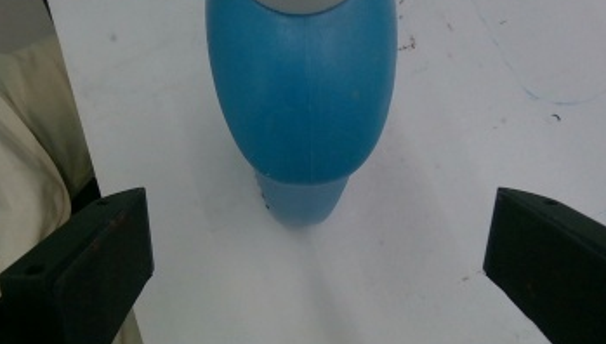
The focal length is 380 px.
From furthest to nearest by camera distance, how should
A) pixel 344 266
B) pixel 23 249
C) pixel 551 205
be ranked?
pixel 23 249, pixel 344 266, pixel 551 205

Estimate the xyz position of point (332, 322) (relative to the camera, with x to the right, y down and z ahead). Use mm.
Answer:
(18, 95, 237)

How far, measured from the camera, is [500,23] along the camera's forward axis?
0.289 m

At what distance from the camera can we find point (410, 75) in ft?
0.910

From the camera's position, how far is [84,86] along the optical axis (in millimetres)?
277

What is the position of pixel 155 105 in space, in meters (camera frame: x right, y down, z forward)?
(-0.108, -0.049, 0.271)

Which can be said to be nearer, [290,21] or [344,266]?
[290,21]

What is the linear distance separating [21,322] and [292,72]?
0.069 meters

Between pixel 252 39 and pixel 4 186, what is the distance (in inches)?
15.07

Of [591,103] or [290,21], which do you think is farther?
[591,103]

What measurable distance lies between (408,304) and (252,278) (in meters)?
0.101

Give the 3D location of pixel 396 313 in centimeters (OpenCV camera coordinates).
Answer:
(5.9, 9.0, 24.0)

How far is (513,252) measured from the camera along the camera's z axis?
92mm

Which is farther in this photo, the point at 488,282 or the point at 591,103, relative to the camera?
the point at 591,103

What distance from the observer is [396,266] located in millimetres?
246

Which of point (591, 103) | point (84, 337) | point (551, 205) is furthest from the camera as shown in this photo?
point (591, 103)

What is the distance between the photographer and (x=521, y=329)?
0.239 m

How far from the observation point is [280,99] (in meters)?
0.089

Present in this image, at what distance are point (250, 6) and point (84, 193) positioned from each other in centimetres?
49.6

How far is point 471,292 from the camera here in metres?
0.244

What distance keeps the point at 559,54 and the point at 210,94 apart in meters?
0.254

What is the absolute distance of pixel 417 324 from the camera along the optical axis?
0.238 meters

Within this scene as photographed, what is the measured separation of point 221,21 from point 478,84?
0.239 m
